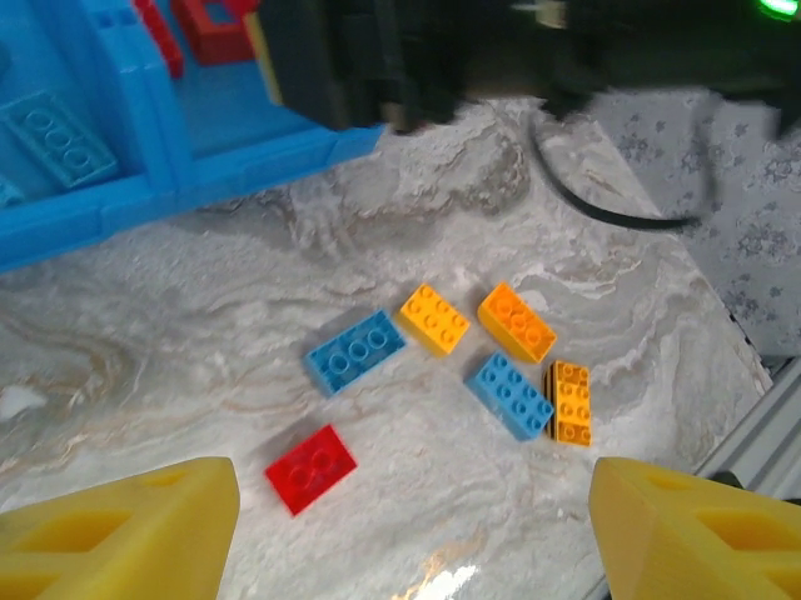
- fingertips to the loose red brick along approach axis: 14.8cm
- the loose red brick left-right offset: left by 5.9cm
